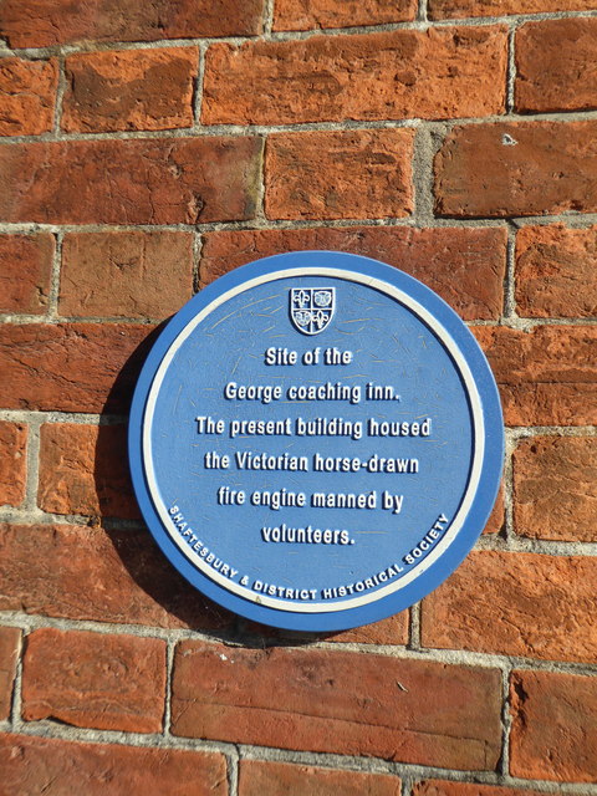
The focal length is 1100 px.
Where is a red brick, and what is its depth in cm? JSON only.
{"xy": [338, 703], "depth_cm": 75.7}
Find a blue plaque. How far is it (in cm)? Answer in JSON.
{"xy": [316, 442], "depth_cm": 76.2}
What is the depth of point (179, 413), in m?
0.782
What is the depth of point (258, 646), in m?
0.774
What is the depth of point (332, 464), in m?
0.758
